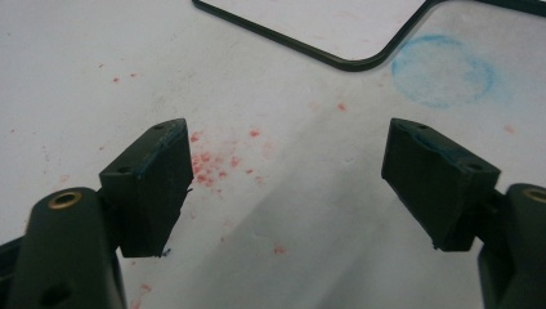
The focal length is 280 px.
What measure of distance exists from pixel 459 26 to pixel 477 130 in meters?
0.07

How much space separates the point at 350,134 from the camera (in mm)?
131

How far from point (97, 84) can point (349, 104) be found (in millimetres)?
163

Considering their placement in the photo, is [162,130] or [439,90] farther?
[439,90]

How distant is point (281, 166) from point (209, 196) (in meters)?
0.04

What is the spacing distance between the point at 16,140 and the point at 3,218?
0.05 m

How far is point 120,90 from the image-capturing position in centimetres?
17.7

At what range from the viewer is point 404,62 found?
0.14 metres

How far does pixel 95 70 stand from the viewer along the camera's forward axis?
0.19 meters

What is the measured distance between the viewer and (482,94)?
0.420ft

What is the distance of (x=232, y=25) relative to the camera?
0.614 feet

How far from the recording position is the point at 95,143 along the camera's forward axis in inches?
6.24

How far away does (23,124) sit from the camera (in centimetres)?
17.9

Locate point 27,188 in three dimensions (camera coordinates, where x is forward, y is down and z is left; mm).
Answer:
(152, 18, 134)

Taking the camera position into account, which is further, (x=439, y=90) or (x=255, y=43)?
(x=255, y=43)

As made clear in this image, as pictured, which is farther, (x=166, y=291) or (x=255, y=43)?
(x=255, y=43)

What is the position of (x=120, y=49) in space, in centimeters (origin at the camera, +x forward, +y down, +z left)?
(20.0, -7.6, 11.0)

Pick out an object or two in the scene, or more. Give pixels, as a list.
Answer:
- faint blue smudged ring (444,71)
